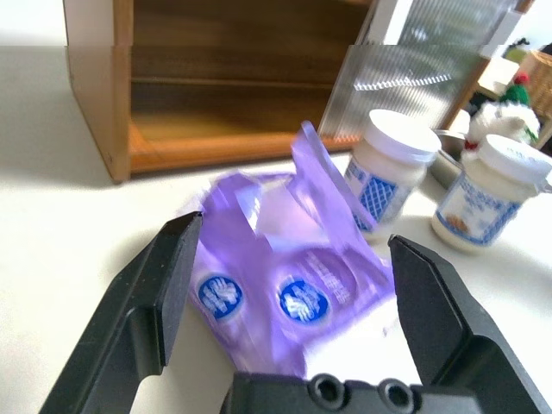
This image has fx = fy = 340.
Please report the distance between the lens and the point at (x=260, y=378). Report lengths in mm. 60 mm
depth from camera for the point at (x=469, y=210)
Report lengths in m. 0.288 m
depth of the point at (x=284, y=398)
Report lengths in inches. 2.3 in
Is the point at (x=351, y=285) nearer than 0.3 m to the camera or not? yep
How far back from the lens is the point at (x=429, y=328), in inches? 3.3 in
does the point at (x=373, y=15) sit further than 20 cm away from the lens yep
